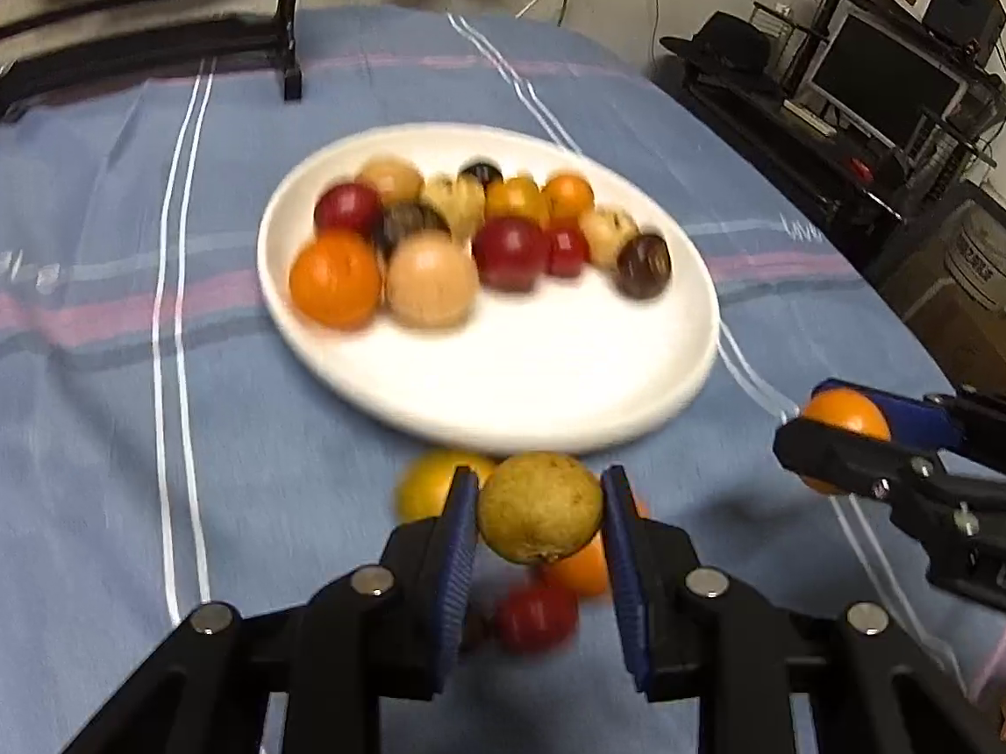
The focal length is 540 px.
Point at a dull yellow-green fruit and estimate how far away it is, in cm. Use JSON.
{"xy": [538, 508], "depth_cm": 10.8}
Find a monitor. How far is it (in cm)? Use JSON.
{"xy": [875, 76], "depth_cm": 113.1}
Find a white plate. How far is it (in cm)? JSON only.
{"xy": [573, 366], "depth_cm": 27.8}
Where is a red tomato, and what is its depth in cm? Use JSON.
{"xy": [538, 615], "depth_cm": 16.6}
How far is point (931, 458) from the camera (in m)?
0.118
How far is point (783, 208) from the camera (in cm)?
47.6
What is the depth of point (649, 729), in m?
0.163
